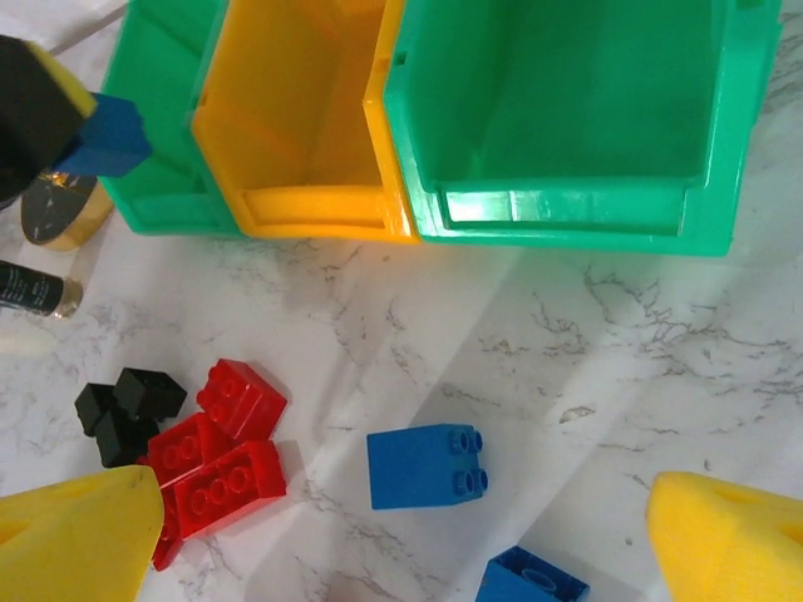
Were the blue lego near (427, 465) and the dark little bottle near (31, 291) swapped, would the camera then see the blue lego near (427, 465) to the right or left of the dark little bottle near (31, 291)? left
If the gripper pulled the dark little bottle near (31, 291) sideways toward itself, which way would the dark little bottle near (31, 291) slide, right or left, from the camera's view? right
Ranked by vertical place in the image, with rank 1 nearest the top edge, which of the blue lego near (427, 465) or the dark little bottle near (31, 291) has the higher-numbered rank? the blue lego
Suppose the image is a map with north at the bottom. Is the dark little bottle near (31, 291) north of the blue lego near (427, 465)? no
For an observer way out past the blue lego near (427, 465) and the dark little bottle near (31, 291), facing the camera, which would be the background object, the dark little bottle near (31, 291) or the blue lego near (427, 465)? the blue lego
